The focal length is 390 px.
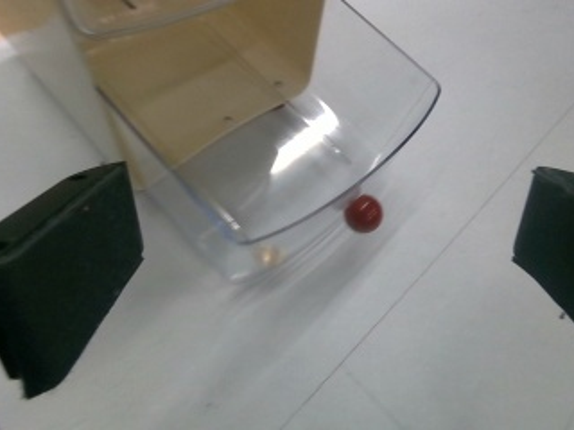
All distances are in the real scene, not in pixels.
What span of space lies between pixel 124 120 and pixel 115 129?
0.017 m

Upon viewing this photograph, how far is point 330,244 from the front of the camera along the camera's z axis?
8.26 inches

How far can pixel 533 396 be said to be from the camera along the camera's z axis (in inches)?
6.99

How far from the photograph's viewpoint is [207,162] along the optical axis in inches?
8.97

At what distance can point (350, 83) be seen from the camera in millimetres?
237

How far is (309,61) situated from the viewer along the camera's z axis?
23.1cm

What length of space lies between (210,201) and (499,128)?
20.4 cm

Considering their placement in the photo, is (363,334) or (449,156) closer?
(363,334)

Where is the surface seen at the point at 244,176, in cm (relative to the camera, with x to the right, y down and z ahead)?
(-2.4, -2.2, 22.6)

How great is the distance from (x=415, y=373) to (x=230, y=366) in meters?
0.086

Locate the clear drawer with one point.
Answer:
[316, 153]

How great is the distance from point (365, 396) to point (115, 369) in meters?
0.110

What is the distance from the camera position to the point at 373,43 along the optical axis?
7.61 inches

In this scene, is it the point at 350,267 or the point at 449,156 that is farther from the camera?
the point at 449,156

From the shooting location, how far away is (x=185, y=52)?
248 mm

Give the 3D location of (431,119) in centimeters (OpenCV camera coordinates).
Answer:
(10.0, -6.6, 26.4)

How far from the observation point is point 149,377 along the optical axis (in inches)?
6.70

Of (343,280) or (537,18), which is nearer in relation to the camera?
(343,280)
